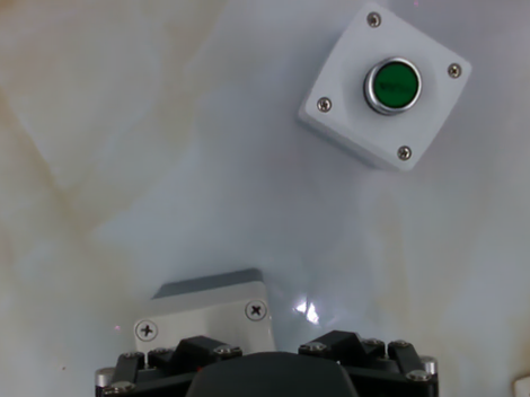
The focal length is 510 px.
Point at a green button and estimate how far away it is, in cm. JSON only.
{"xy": [396, 86], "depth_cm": 27.2}
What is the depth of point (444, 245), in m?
0.369
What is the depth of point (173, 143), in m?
0.353
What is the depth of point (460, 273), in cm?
37.2
